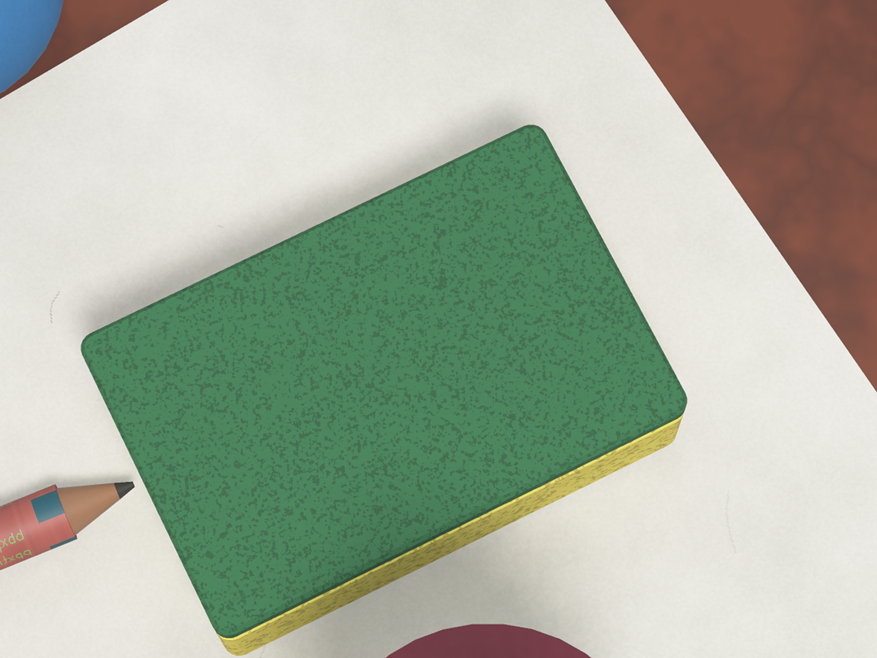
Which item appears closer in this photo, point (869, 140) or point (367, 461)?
point (367, 461)

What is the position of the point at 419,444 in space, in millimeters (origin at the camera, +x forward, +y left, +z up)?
(584, 4, -25)

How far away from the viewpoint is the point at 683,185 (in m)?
0.633

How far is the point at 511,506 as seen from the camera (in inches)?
23.29

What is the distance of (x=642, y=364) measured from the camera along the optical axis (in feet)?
1.929

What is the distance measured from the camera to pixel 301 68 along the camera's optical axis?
0.642 meters

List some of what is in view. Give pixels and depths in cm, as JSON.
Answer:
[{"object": "sponge", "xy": [385, 388], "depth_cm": 58.7}]

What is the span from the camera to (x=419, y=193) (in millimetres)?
598

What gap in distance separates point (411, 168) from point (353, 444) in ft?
0.267

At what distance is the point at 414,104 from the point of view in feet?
2.097

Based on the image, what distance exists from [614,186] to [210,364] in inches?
4.27

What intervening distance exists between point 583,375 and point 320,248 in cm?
6.4

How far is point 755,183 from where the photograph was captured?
2.081ft

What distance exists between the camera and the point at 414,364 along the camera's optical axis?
1.931 ft

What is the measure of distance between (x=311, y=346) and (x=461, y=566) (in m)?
0.063

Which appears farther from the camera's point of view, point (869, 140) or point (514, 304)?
point (869, 140)

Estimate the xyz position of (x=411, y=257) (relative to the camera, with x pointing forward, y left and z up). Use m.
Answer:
(0.595, 0.006, 0.016)

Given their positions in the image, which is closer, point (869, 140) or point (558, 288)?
point (558, 288)
